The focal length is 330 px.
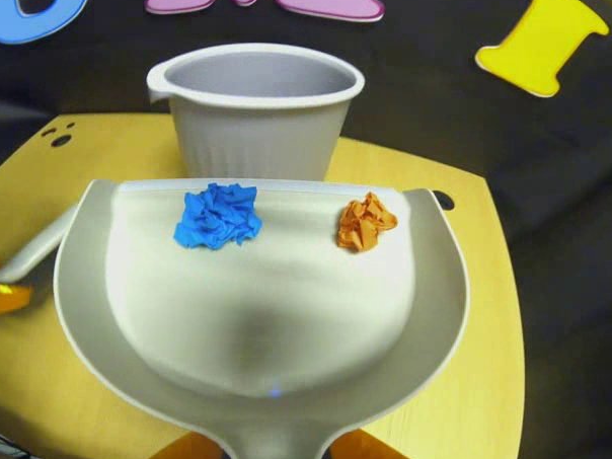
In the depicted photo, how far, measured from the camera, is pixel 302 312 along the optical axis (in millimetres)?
171

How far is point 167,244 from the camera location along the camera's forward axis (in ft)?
0.600

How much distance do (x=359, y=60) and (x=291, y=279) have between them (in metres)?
0.430

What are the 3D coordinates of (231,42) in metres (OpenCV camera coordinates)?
(-0.106, -0.348, 0.430)

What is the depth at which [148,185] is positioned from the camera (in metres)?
0.190

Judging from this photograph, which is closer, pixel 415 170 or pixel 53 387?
pixel 53 387

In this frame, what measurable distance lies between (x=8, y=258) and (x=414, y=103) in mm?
724

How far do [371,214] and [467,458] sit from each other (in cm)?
34.8

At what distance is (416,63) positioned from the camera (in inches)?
16.41

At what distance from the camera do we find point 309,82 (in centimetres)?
39.3

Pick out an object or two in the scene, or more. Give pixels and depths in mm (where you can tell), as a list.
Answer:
- broom (34, 248)
- worktop (28, 370): 246 mm
- dustpan (263, 310): 169 mm
- garbage bin (254, 111): 250 mm

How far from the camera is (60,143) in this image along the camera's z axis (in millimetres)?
565

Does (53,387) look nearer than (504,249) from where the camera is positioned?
Yes

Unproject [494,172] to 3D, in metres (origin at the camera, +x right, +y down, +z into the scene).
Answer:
(0.391, -0.147, 0.583)

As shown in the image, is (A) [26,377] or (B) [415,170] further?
(B) [415,170]

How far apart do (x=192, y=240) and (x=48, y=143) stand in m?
0.706

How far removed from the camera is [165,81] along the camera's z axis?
0.264 m

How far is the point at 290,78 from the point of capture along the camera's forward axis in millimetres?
403
